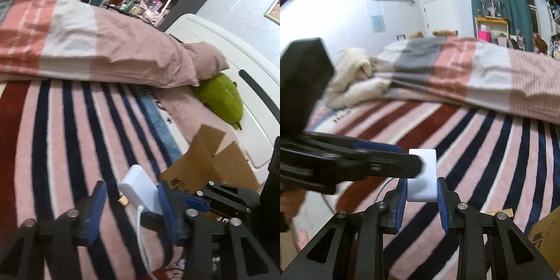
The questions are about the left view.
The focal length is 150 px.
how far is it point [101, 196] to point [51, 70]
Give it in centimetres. About 40.6 centimetres, straight-line.
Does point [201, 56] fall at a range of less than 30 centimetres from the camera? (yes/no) No.
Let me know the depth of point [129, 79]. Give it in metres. Around 0.506 metres.
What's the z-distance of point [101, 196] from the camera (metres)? Close to 0.099 metres.
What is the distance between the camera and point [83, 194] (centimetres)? About 24.6 centimetres.
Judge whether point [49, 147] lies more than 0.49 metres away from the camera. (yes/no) No.
